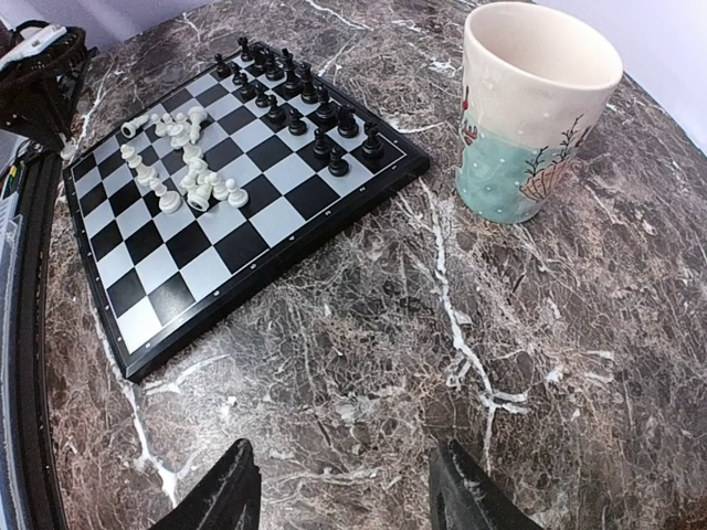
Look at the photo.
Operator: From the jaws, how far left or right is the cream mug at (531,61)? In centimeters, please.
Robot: right by 12.4 cm
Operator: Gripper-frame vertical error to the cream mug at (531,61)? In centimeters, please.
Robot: up by 12.1 cm
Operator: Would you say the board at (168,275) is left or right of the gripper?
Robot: left
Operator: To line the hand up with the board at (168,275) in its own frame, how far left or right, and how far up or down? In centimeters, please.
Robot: left by 13.1 cm, down by 3.2 cm
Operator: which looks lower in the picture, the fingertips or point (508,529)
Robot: point (508,529)
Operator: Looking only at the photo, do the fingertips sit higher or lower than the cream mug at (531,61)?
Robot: lower
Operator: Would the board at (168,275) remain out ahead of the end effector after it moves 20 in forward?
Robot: no
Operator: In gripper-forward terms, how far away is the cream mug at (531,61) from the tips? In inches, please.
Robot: 7.2 in
